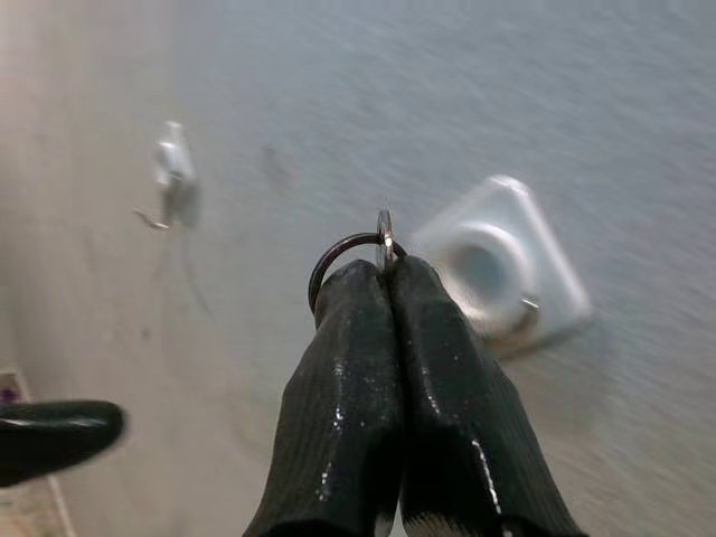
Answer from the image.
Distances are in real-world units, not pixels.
Query: Please estimate how far the spot at 197,224 lies from the spot at 501,29.
Result: 20.8 cm
Query: Please estimate how far the spot at 246,357 lies from the spot at 37,295.
Result: 75.4 cm
Query: Please estimate how far the spot at 653,273 lies from the spot at 267,169.
Result: 15.7 cm
Query: Which one is more in the foreground, the spot at 267,169 or the spot at 653,273?
Result: The spot at 653,273
